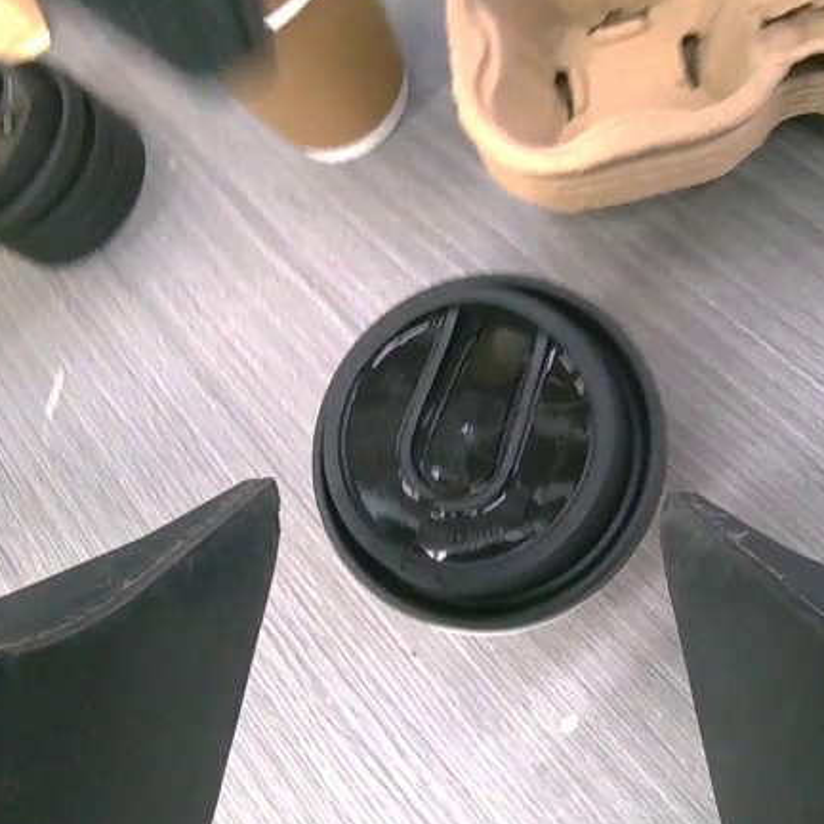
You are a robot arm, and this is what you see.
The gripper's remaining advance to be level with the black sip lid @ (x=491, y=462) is 2 cm.
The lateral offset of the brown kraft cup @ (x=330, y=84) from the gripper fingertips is 5 cm left.
